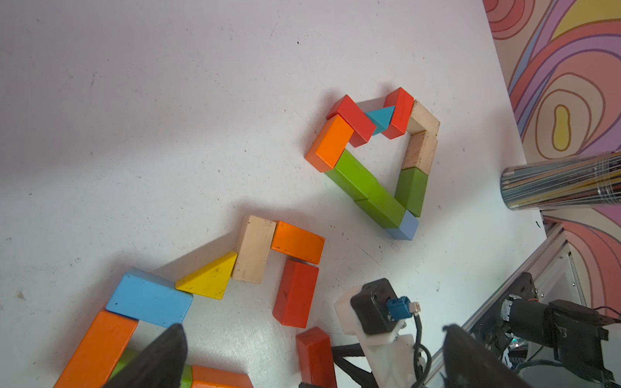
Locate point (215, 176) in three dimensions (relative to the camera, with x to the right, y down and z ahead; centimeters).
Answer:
(-10.1, -1.7, 27.5)

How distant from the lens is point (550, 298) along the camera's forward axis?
55.9 centimetres

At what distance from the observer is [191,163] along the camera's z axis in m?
0.27

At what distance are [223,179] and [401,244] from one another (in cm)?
26.7

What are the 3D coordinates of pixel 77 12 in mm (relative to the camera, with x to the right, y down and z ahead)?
(-211, -154, 234)

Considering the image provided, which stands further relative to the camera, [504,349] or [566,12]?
[566,12]

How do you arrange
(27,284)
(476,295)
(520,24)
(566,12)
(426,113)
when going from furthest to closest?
(520,24) → (566,12) → (476,295) → (426,113) → (27,284)

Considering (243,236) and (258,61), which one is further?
(258,61)

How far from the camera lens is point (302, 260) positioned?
0.970 ft

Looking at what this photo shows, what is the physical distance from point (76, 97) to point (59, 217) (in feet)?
0.33

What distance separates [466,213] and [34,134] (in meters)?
0.57

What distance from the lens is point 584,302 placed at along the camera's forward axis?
2.077 feet

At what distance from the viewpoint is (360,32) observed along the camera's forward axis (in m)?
0.39

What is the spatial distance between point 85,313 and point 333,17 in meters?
0.42

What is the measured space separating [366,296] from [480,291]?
36.8 centimetres

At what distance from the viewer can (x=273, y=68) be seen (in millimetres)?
317

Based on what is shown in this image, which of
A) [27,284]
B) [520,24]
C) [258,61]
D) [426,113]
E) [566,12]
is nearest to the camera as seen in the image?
[27,284]

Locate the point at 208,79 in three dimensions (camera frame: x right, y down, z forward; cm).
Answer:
(-11.1, -11.6, 28.1)

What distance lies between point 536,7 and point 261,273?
2.446 ft

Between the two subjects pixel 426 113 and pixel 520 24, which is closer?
pixel 426 113

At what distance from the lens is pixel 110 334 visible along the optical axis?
0.20 meters

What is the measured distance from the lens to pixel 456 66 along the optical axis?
0.49 metres

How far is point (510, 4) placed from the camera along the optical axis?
580mm
